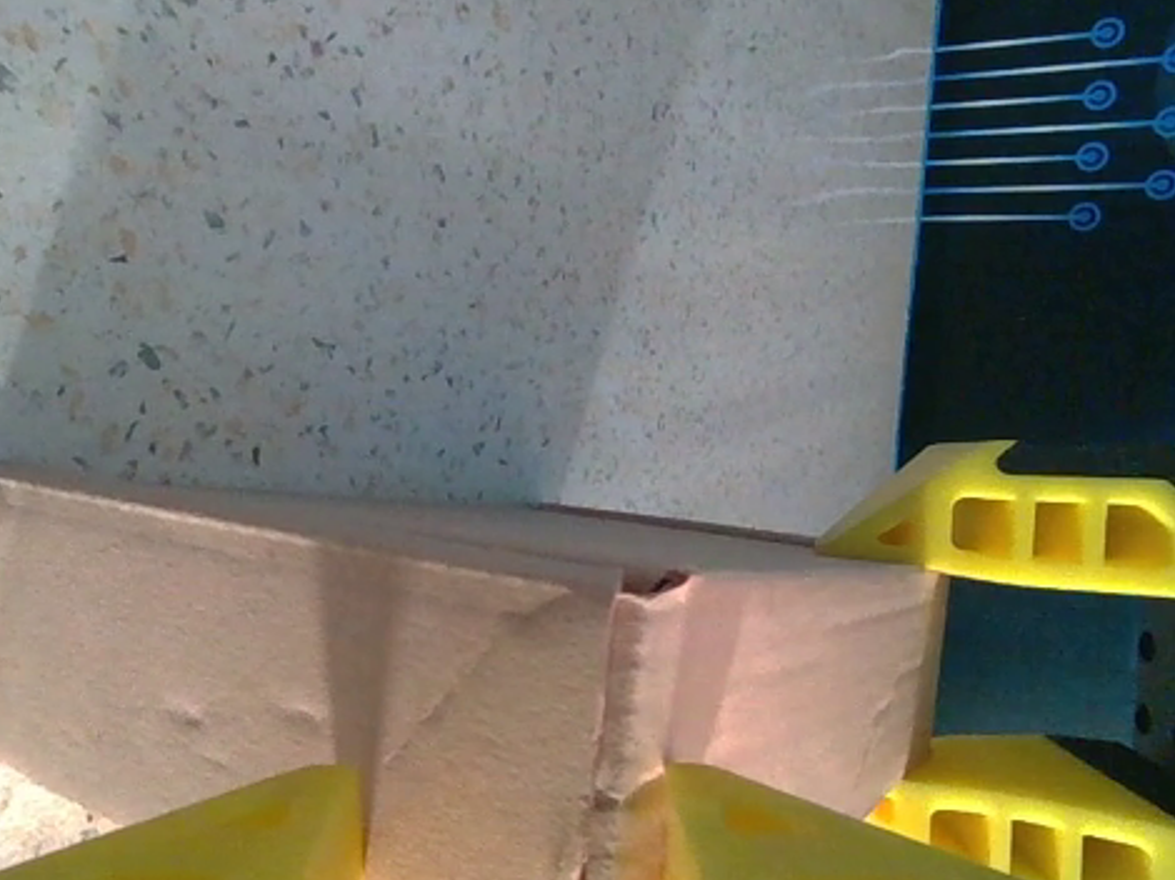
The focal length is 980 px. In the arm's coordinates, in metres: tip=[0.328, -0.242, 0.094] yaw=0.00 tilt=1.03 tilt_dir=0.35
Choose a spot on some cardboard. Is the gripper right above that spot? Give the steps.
Cardboard: pixel (181, 646)
Where the gripper would land: (283, 739)
Gap right in the picture ≈ -0.003 m
Gap up in the picture ≈ 0.010 m
Picture right, in the arm's axes = (cos(yaw), sin(yaw)) = (cos(0.00), sin(0.00)) = (1.000, 0.000)
Picture up, in the arm's axes = (-sin(yaw), cos(yaw)) = (0.000, 1.000)
Move = gap right × picture right + gap up × picture up = -0.003 × (1.000, 0.000) + 0.010 × (0.000, 1.000) = (-0.003, 0.010) m
Target = tip + move = (0.328, -0.242) + (-0.003, 0.010) = (0.325, -0.232) m
Distance to move = √((-0.003)² + 0.010²) = 0.010 m
Lined up (within 0.02 m)? 0.010 < 0.02, so yes
